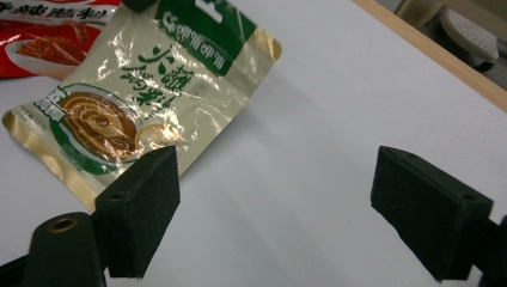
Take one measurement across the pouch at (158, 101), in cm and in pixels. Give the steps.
Actual span ≈ 12.5 cm
Endpoints: (97, 40), (204, 148)
Apparent span = √((204 - 97)² + (148 - 40)²) = 152 px
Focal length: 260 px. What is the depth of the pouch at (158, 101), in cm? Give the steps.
Distance = focal length × actual span / apparent span = 260 × 12.5 / 152 = 21.4 cm
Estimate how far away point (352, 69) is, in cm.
29.7
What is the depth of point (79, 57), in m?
0.216
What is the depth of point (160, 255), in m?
0.165
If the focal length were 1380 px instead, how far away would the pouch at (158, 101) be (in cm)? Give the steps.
Distance = focal length × actual span / apparent span = 1380 × 12.5 / 152 = 113.5 cm
